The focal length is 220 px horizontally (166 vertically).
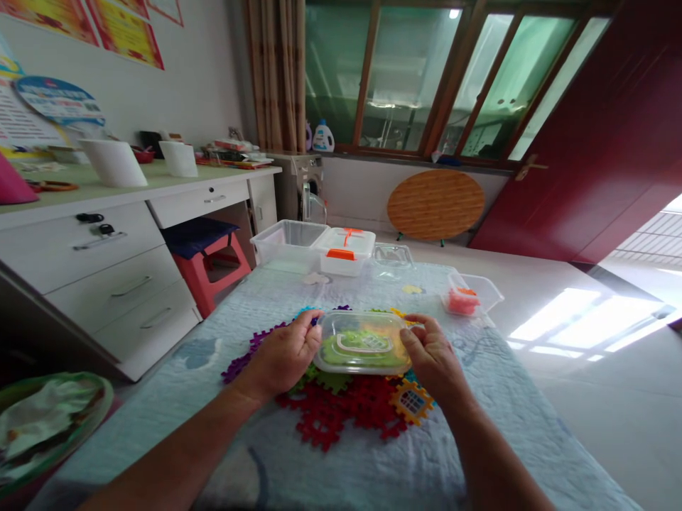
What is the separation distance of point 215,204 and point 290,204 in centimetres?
70.6

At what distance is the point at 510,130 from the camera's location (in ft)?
5.664

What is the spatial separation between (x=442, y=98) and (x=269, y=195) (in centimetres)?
157.9

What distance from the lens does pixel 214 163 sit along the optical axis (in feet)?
3.513

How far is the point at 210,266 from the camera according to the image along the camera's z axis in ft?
4.502

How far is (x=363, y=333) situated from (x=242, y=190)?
1.003 meters

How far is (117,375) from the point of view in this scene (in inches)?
28.19

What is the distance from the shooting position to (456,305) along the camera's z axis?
504 mm

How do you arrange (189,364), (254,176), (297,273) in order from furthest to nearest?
(254,176), (297,273), (189,364)

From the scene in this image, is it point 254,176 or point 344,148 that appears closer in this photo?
point 254,176

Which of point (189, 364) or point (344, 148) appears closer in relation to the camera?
point (189, 364)

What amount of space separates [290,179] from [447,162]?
1.317 m

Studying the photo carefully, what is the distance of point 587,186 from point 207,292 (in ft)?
8.989

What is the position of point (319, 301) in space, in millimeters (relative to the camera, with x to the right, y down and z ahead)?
(-49, 141, 515)

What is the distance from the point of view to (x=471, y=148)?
199.0 centimetres

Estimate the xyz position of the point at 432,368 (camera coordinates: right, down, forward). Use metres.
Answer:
(0.108, 0.178, 0.260)

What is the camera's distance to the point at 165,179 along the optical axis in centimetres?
70.7

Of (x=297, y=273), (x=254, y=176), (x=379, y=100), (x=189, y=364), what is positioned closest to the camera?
(x=189, y=364)

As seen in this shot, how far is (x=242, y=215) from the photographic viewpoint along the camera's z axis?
45.20 inches

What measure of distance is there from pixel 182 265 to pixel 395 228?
1778mm

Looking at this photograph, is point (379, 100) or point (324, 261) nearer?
point (324, 261)

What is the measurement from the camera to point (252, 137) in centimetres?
187.9

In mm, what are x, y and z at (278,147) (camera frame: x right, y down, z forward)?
(-520, -1201, 1836)
